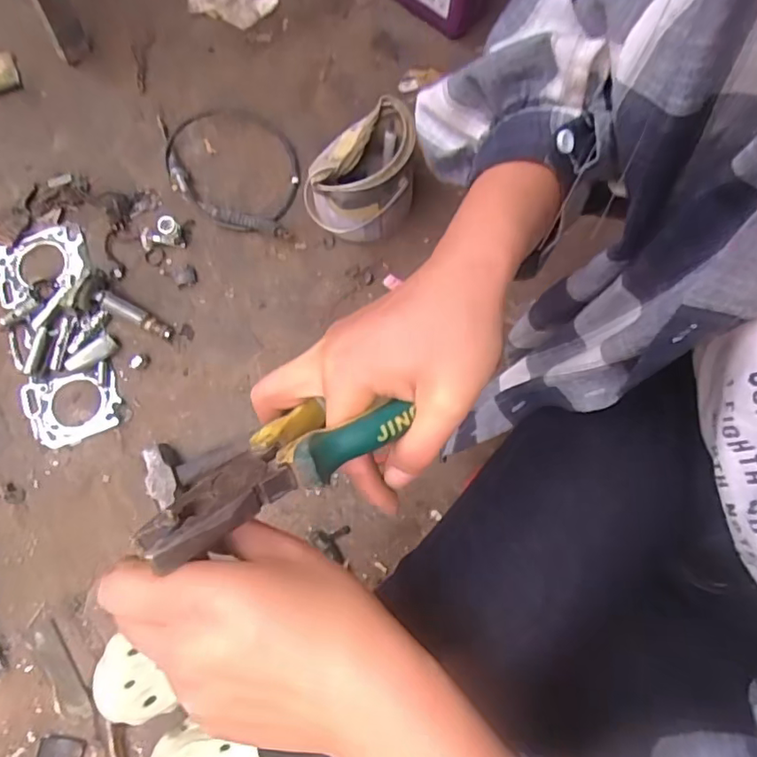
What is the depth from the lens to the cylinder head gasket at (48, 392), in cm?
78.4
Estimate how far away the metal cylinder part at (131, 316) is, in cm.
78.1
